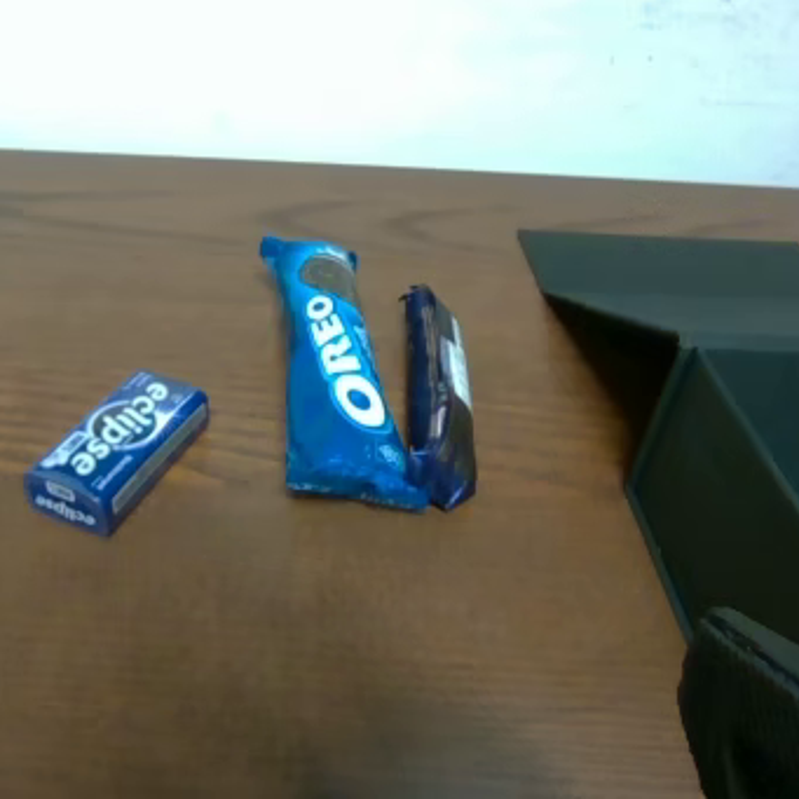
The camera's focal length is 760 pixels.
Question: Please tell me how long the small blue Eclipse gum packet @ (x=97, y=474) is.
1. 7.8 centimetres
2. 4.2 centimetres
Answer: 1.

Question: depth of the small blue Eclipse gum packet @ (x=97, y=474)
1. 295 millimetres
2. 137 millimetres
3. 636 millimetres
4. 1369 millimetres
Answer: 1.

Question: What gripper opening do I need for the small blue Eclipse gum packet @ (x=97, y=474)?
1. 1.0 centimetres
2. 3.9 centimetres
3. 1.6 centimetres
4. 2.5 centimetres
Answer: 2.

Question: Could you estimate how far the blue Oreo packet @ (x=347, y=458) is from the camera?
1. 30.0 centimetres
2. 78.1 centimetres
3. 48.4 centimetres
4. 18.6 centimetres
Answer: 1.

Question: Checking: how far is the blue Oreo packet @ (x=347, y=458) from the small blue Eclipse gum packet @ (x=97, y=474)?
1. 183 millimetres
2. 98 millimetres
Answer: 2.

